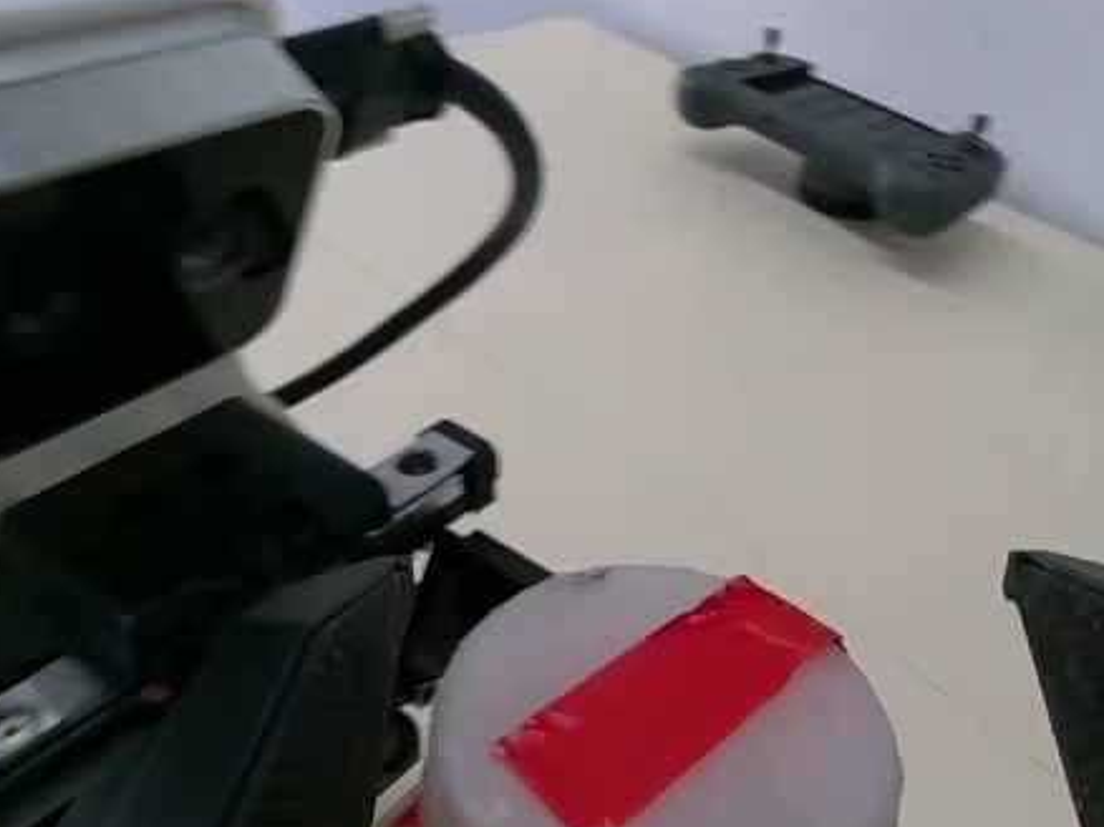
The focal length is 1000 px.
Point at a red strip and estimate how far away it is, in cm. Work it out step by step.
Location: (628, 732)
Edge pixels: (626, 650), (712, 750)
Span in pixels = √((712 - 626)² + (750 - 650)²) = 132 px
True span ≈ 1.3 cm
Depth = focal length × true span / span in pixels = 1000 × 1.3 / 132 = 9.8 cm
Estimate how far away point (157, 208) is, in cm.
9.6
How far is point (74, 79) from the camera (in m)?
0.088
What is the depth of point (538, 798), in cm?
8.6
